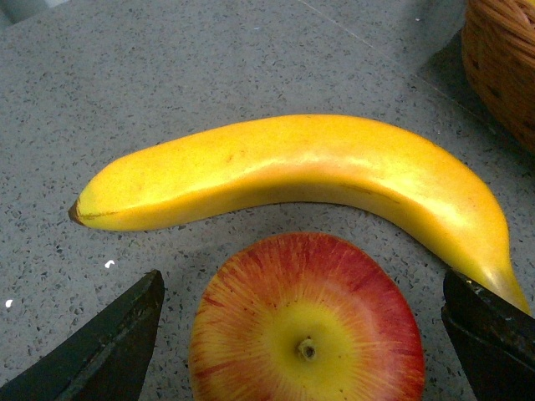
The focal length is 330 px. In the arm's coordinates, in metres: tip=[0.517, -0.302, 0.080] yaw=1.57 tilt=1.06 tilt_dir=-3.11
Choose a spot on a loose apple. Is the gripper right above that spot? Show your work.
Loose apple: at (334, 285)
Going straight down, the gripper lands at: (296, 275)
Error right in the image ≈ 0.009 m
Error up in the image ≈ -0.007 m
Image right, in the arm's axes = (cos(yaw), sin(yaw)) = (cos(1.57), sin(1.57)) = (0.001, 1.000)
Image up, in the arm's axes = (-sin(yaw), cos(yaw)) = (-1.000, 0.001)
Move = error right * image right + error up * image up = 0.009 * (0.001, 1.000) + (-0.007) * (-1.000, 0.001) = (0.007, 0.009) m
New position = tip + move = (0.517, -0.302) + (0.007, 0.009) = (0.524, -0.293) m
Length of the move = sqrt(0.007^2 + 0.009^2) = 0.011 m
Lined up (within 0.02 m)? 0.011 < 0.02, so yes
